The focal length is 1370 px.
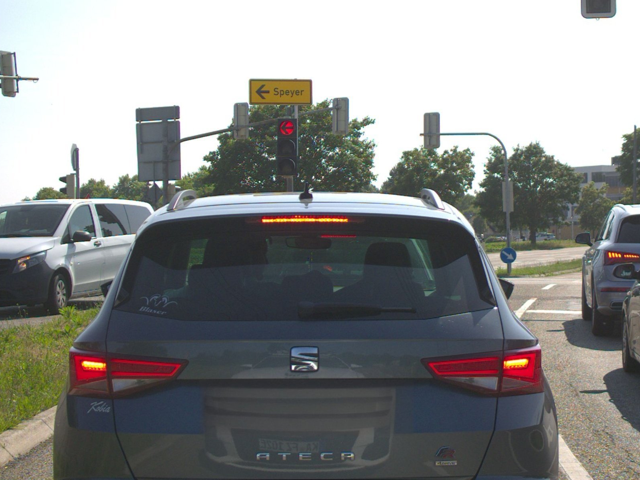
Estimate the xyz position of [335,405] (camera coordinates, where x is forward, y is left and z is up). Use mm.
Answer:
(4346, -50, -522)

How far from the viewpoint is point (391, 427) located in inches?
175

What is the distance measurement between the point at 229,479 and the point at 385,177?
2621 inches

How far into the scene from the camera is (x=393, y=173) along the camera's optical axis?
2790 inches

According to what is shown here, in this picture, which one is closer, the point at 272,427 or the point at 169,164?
the point at 272,427

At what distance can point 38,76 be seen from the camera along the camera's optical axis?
135ft

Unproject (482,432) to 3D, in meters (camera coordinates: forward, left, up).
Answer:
(4.36, -0.52, -0.61)

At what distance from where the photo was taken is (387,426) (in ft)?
14.3

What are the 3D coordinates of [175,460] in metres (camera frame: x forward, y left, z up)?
(4.37, 0.46, -0.70)

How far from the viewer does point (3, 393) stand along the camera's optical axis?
10.5 metres

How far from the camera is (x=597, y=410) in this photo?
10360 millimetres

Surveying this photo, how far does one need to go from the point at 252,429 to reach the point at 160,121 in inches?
1947

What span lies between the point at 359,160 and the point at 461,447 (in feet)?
210

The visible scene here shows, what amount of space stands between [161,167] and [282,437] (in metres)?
49.4

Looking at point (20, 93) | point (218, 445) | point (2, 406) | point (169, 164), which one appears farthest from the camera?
point (169, 164)

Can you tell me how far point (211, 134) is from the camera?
51.7 meters

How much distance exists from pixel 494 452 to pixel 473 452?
7 cm

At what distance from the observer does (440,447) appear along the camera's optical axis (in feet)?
14.2

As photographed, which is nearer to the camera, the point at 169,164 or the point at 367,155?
the point at 169,164

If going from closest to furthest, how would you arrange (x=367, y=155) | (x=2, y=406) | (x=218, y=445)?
(x=218, y=445), (x=2, y=406), (x=367, y=155)

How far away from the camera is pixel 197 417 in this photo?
435 cm

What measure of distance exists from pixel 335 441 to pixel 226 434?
1.13 feet

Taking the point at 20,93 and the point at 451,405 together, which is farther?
the point at 20,93
